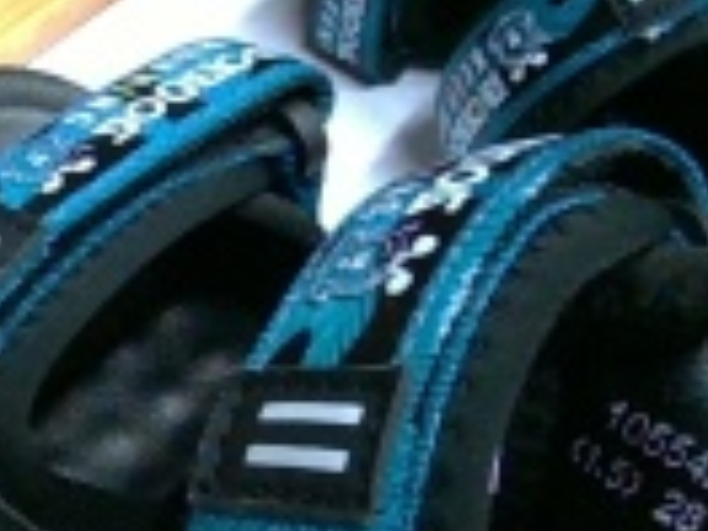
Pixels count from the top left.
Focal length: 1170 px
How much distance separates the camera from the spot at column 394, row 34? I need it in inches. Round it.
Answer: The camera is separated from the spot at column 394, row 34 by 10 in.
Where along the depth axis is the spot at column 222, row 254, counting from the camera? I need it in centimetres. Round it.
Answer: The distance between the lens and the spot at column 222, row 254 is 14 cm.
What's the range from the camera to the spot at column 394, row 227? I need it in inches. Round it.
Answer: The z-distance from the camera to the spot at column 394, row 227 is 4 in.
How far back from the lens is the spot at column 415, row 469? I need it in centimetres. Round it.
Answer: The distance between the lens and the spot at column 415, row 469 is 9 cm.
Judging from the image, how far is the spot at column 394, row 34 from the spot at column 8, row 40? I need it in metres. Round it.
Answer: Taking depth into account, the spot at column 394, row 34 and the spot at column 8, row 40 are 0.08 m apart.
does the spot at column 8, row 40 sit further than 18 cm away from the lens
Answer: yes
